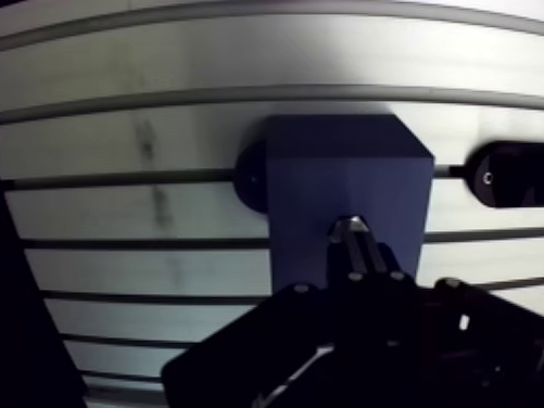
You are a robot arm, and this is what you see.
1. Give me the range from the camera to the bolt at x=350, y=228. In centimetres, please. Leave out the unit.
17.8
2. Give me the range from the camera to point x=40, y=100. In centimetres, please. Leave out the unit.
23.1
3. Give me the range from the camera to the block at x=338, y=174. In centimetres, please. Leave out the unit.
17.7
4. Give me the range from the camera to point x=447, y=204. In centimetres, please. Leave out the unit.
26.2
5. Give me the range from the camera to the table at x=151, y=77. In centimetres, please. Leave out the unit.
22.6
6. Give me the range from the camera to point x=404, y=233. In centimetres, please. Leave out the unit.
19.0
